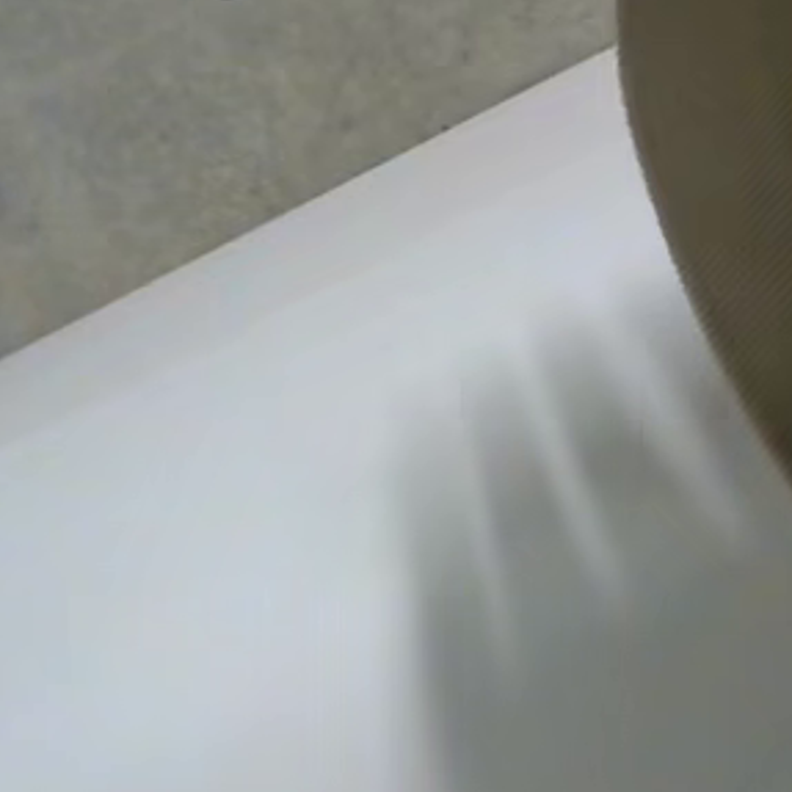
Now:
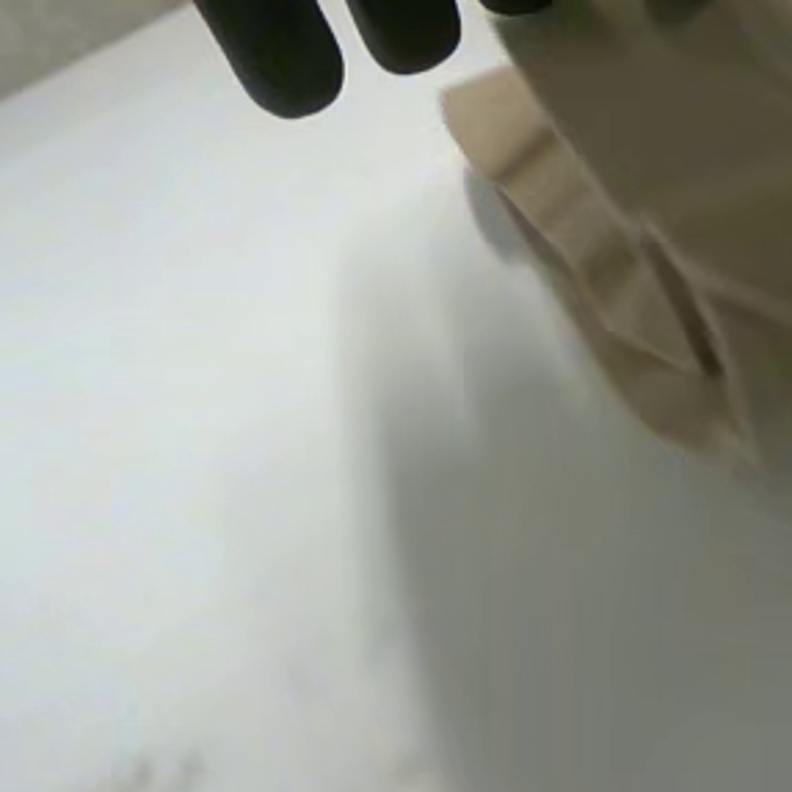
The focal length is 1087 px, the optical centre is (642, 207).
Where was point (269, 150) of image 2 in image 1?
[412, 430]
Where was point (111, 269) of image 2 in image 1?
[219, 598]
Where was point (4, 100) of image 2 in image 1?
[88, 317]
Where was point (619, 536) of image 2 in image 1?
out of view
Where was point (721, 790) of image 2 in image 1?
out of view
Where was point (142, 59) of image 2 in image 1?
[242, 278]
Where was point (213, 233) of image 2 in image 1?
[352, 558]
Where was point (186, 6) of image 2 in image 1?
[287, 213]
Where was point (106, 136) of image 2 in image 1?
[204, 382]
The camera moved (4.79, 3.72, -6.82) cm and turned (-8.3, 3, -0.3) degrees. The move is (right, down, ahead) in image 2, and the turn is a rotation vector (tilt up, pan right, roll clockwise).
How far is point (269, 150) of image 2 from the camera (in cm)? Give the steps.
In image 1: (412, 430)
Lens distortion: small
With the camera's turn undone = (412, 430) rotated by (8.3, -3, 0.3) degrees = (356, 270)
Disparity in y = 270 - 150 = 120 px
Pixels from centre = 270 - 207 = 63 px
Depth = (focal length * move down - pixels from centre * move ahead) / disparity = (1087 * 3.72 - 63 * (-6.82)) / 120 = (4043.64 - (-429.66)) / 120 = 4473.3 / 120 = 37.3 cm
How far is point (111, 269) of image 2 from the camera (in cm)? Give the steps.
In image 1: (219, 598)
Lens distortion: small
With the camera's turn undone = (219, 598) rotated by (8.3, -3, 0.3) degrees = (169, 432)
Disparity in y = 432 - 269 = 163 px
Pixels from centre = 432 - 207 = 225 px
Depth = (focal length * move down - pixels from centre * move ahead) / disparity = (1087 * 3.72 - 225 * (-6.82)) / 163 = (4043.64 - (-1534.5)) / 163 = 5578.14 / 163 = 34.2 cm
